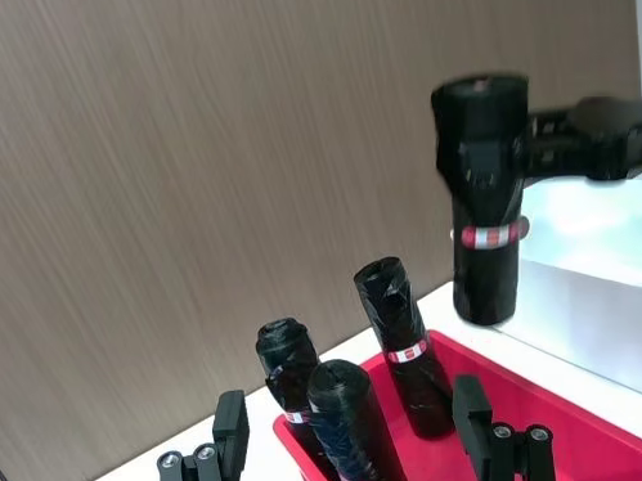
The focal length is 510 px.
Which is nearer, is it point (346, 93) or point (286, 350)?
point (286, 350)

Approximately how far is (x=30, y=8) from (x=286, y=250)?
335mm

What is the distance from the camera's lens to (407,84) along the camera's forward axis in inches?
24.10

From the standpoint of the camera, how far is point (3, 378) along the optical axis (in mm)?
479

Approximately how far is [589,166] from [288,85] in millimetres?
368

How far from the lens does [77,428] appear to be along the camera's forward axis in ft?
1.695

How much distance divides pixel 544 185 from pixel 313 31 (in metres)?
0.334

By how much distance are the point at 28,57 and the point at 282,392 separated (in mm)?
365

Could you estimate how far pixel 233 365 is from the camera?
1.905 ft

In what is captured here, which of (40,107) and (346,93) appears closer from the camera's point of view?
(40,107)

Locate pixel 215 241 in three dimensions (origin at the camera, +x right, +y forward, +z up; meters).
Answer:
(-0.113, 0.546, 0.000)

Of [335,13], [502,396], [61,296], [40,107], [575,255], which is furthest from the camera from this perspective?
[575,255]

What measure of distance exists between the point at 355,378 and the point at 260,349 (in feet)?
0.344

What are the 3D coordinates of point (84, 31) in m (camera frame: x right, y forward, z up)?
(-0.216, 0.460, 0.191)

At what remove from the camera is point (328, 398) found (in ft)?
0.946

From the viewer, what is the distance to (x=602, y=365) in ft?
1.436

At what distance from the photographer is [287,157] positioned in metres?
0.564

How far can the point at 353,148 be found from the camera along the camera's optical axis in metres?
0.597

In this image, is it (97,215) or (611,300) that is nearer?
(611,300)

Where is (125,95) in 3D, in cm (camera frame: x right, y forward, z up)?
(-18.7, 48.4, 13.9)

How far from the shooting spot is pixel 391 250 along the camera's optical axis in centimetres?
64.7

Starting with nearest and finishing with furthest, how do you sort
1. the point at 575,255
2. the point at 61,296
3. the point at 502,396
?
1. the point at 502,396
2. the point at 61,296
3. the point at 575,255

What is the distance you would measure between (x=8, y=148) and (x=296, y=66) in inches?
11.47
